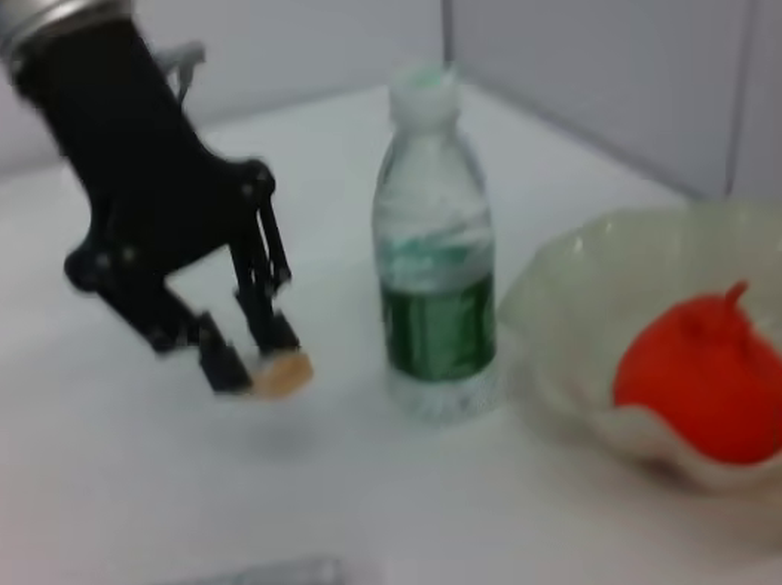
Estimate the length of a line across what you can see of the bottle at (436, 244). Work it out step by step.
True size ≈ 5.8 cm
Edge pixels: (376, 250), (494, 239)
Size in pixels = √((494 - 376)² + (250 - 239)²) = 119 px
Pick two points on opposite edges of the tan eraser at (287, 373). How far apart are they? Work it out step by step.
True size ≈ 3.1 cm
Edge pixels: (252, 391), (310, 362)
Size in pixels = √((310 - 252)² + (391 - 362)²) = 65 px
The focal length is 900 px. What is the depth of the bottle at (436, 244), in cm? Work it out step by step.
Distance = focal length × true size / size in pixels = 900 × 5.8 / 119 = 43.9 cm
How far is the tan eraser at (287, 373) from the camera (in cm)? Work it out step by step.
Distance = focal length × true size / size in pixels = 900 × 3.1 / 65 = 42.9 cm
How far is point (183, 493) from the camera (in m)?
0.453
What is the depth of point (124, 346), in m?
0.571
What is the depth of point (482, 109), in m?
0.853
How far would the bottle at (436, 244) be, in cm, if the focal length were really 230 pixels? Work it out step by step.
Distance = focal length × true size / size in pixels = 230 × 5.8 / 119 = 11.2 cm
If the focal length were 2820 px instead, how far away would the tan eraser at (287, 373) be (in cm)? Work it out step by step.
Distance = focal length × true size / size in pixels = 2820 × 3.1 / 65 = 134.5 cm
